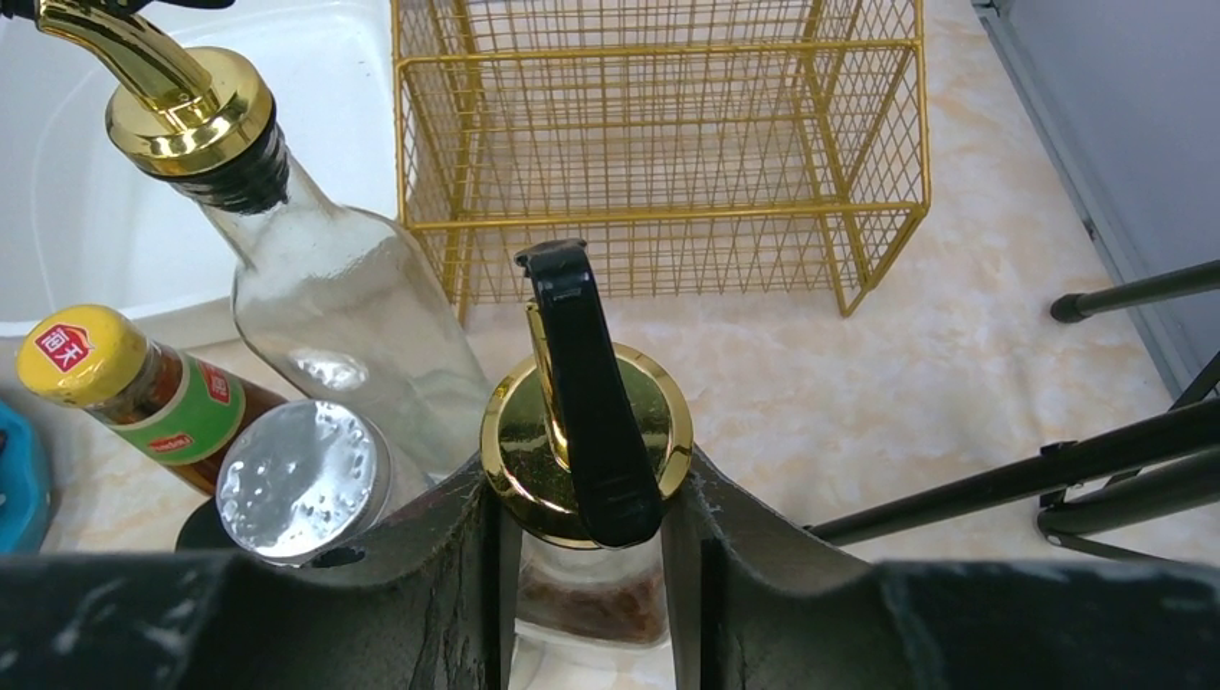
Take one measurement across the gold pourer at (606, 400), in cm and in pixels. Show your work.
Real size ≈ 3.4 cm
Opposite edges: (505, 379), (691, 419)
Size in pixels = √((691 - 505)² + (419 - 379)²) = 190 px
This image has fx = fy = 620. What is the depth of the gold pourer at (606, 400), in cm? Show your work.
Depth = focal length · real size / size in pixels = 620 · 3.4 / 190 = 11.1 cm
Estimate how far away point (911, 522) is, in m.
0.253
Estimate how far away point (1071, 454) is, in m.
0.202
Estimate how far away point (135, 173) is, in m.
0.477
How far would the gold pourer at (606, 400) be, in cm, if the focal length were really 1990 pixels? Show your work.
Depth = focal length · real size / size in pixels = 1990 · 3.4 / 190 = 35.6 cm
